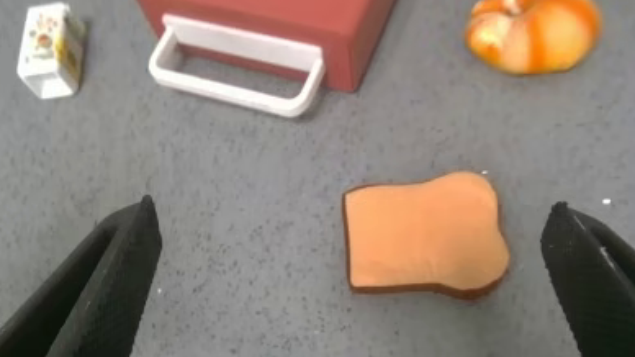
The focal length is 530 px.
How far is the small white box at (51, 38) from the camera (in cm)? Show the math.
True size ≈ 8.9 cm
Edge pixels: (46, 97), (55, 4)
Size in pixels = √((55 − 46)² + (97 − 4)²) = 93 px
Distance from the camera = focal length × true size ÷ size in pixels = 530 × 8.9 ÷ 93 = 50.7 cm
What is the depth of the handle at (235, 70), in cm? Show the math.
True size ≈ 6.3 cm
Edge pixels: (229, 102), (244, 32)
Size in pixels = √((244 − 229)² + (102 − 32)²) = 72 px
Distance from the camera = focal length × true size ÷ size in pixels = 530 × 6.3 ÷ 72 = 46.4 cm
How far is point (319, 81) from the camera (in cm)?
44.2
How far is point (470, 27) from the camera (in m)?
0.465
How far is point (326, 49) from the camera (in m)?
0.425
